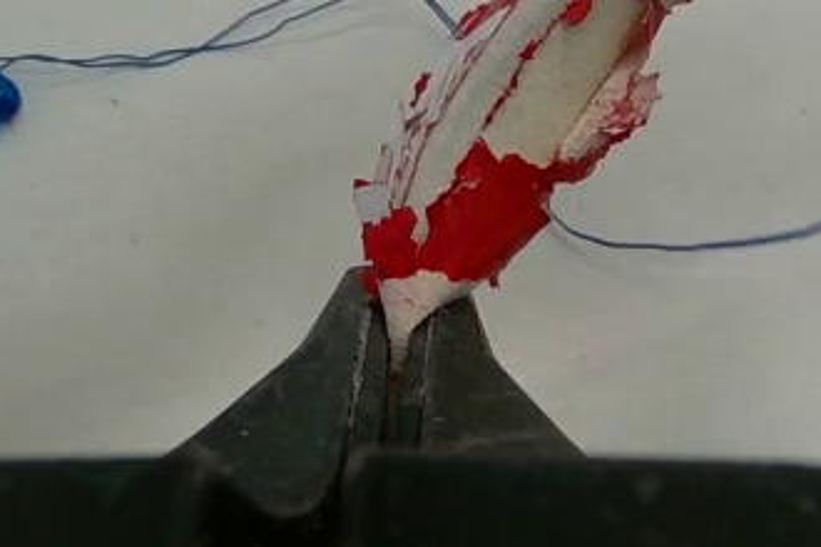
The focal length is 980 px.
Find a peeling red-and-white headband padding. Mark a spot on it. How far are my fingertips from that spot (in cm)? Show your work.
Where the fingertips would meet: pixel (413, 298), depth ≈ 14.9 cm
Peeling red-and-white headband padding: pixel (531, 93), depth ≈ 12.4 cm
Forward = object depth − fingertip depth = 12.4 − 14.9 = -2.5 cm
Right of the fingertips ≈ 1.6 cm
Down from the fingertips ≈ -2.9 cm
Total distance = √(forward² + right² + down²) = √((-2.5)² + 1.6² + (-2.9)²) = 4.1 cm
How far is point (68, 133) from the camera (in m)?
0.357
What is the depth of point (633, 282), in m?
0.379
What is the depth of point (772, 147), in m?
0.424
